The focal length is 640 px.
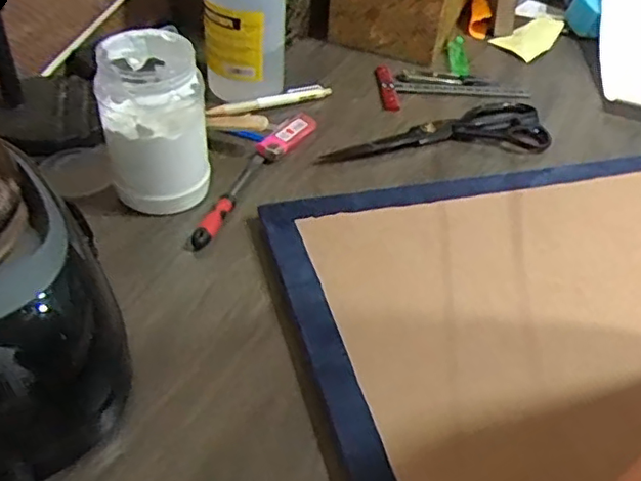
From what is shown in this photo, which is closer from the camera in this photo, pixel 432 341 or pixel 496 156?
pixel 432 341

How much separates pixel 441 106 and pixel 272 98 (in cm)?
18.1

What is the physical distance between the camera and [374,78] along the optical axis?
28.53 inches

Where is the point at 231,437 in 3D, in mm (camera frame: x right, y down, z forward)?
(-52, 116, 376)

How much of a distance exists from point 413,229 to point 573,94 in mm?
340

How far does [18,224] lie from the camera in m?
0.39

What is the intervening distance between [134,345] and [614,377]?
1.036 feet

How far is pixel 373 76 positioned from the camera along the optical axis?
2.393 feet

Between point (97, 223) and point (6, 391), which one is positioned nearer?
point (6, 391)

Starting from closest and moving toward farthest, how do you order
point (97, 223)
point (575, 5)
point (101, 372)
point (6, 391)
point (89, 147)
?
point (6, 391)
point (101, 372)
point (97, 223)
point (89, 147)
point (575, 5)

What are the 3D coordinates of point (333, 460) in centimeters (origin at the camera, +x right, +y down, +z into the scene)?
(0.7, 12.6, 36.5)

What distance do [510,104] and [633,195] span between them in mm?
176

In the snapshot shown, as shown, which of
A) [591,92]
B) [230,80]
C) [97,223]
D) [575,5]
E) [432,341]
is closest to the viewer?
[432,341]

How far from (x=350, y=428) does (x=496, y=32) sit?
616 millimetres

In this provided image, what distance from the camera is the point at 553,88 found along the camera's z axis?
28.62 inches

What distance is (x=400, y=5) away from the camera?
2.365 feet

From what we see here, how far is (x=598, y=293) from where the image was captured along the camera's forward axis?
474 millimetres

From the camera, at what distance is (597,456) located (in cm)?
36.9

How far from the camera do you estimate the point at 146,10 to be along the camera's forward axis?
2.381ft

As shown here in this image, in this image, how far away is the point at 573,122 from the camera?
68.4 cm

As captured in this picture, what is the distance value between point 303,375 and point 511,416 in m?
0.13

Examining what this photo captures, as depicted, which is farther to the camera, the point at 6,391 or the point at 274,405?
the point at 274,405

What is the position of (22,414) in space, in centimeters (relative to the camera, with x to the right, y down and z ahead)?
(-16.2, 9.5, 35.1)
